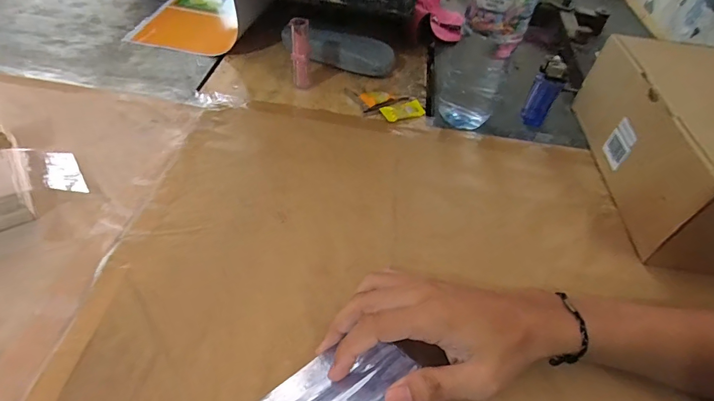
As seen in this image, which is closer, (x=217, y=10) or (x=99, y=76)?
(x=99, y=76)

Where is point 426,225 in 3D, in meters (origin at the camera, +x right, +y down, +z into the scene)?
(0.066, 0.024, 0.376)

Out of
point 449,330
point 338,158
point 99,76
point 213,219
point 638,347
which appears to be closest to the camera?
point 449,330

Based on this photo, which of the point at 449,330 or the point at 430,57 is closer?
the point at 449,330

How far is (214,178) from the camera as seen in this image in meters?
0.386

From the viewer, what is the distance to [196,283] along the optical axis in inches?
12.31

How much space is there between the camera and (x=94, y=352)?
27.6 centimetres

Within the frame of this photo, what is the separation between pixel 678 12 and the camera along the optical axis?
140.6 centimetres

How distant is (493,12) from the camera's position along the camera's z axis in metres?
0.381

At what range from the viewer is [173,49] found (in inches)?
21.91

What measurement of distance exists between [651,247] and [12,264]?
53.6cm

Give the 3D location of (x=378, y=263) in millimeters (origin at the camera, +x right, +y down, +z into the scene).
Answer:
(19, 54, 341)

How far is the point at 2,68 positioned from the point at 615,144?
0.714 m

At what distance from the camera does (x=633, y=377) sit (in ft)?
0.957

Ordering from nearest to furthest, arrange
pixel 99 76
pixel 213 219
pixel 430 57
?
pixel 213 219 < pixel 99 76 < pixel 430 57

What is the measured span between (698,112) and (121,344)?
0.602 meters

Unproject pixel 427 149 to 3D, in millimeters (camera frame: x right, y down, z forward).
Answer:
(80, -58, 451)

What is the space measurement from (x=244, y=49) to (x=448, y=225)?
15.25 inches

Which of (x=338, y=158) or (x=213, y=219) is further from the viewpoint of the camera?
(x=338, y=158)

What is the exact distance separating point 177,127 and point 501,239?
0.355m

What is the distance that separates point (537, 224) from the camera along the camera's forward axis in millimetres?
387

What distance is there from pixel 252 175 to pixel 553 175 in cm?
32.0

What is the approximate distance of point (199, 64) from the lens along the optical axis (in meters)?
0.533
